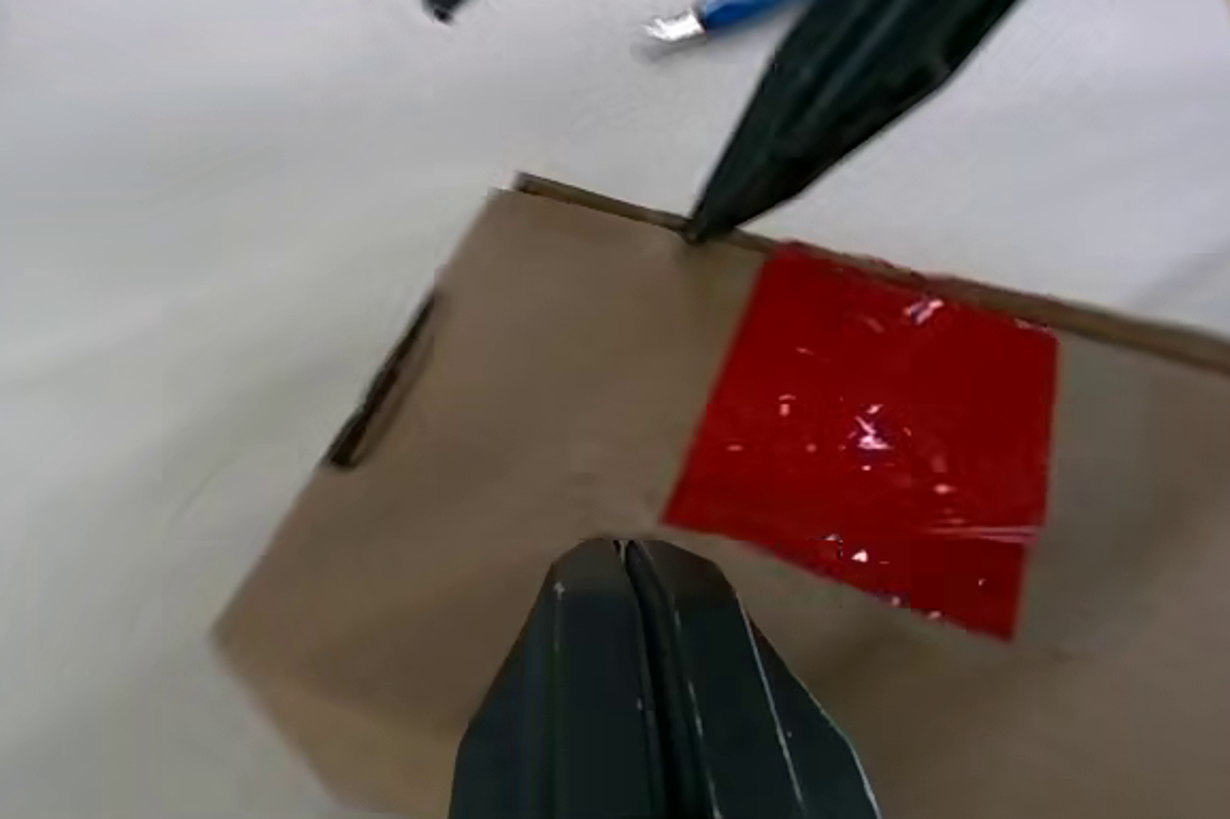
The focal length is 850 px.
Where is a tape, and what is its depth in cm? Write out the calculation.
Location: (869, 432)
Opposite edges: (716, 382), (1047, 493)
Size in the image = √((1047 − 716)² + (493 − 382)²) = 349 px
Actual size ≈ 4.4 cm
Distance from the camera = focal length × actual size / size in the image = 850 × 4.4 / 349 = 10.7 cm
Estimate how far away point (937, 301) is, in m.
0.12
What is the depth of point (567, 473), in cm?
10.9
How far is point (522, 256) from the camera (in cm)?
12.7
